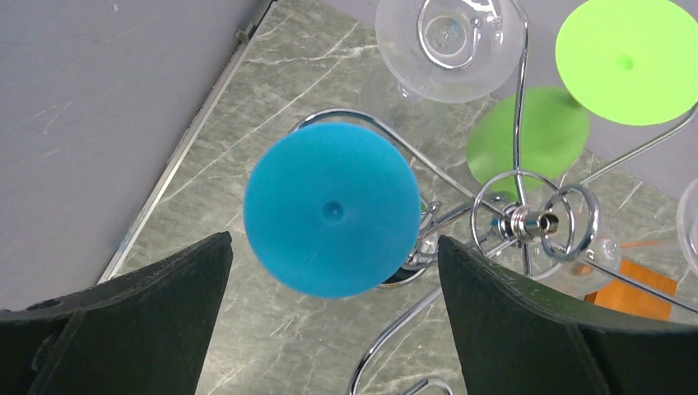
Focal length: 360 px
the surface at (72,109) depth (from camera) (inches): 11.6
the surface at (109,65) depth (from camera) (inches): 12.2
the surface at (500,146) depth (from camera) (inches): 11.0
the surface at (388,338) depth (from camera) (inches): 18.8
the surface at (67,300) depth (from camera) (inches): 3.1
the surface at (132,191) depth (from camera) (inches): 17.7
